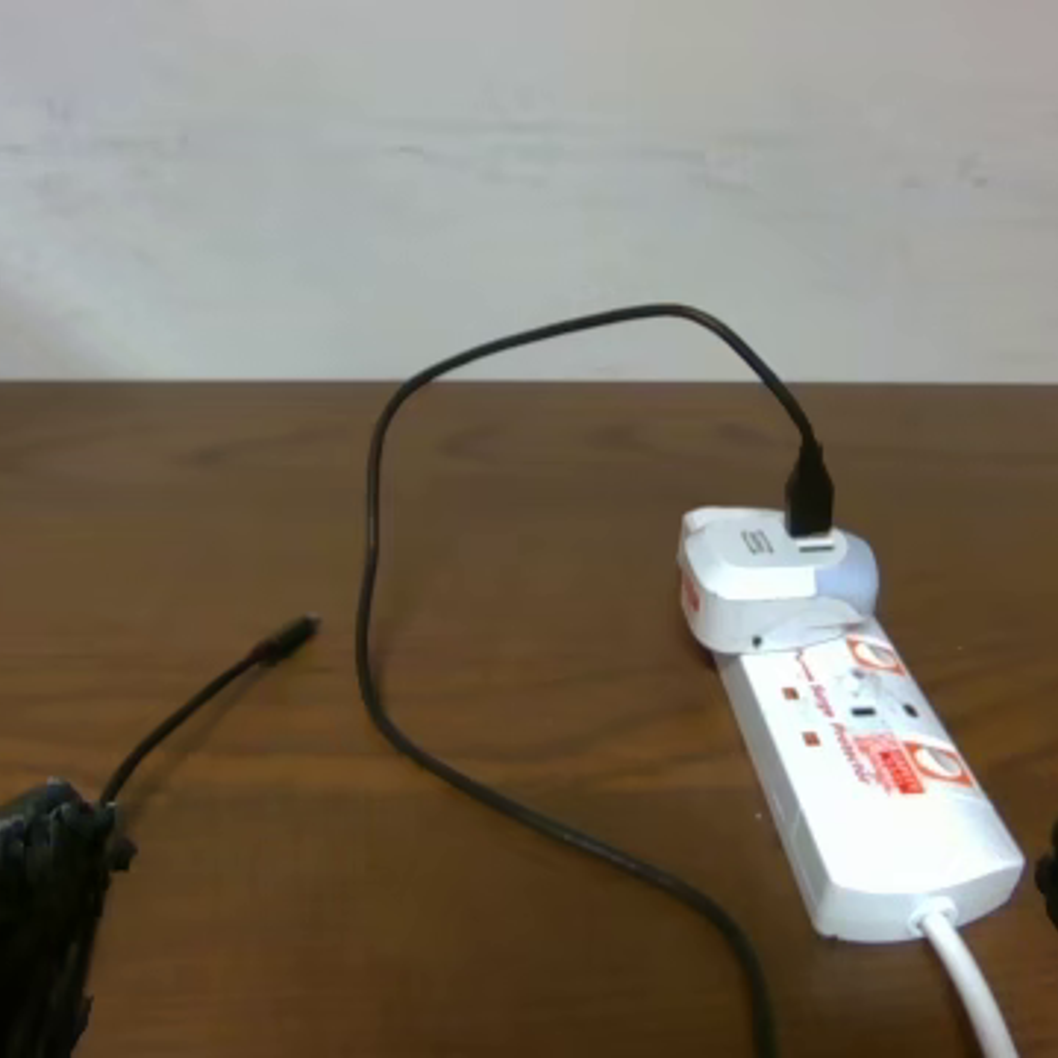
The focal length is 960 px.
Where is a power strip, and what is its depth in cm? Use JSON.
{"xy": [894, 836], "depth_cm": 27.4}
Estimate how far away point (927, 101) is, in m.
0.537
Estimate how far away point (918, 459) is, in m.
0.529
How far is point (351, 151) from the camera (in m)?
0.531
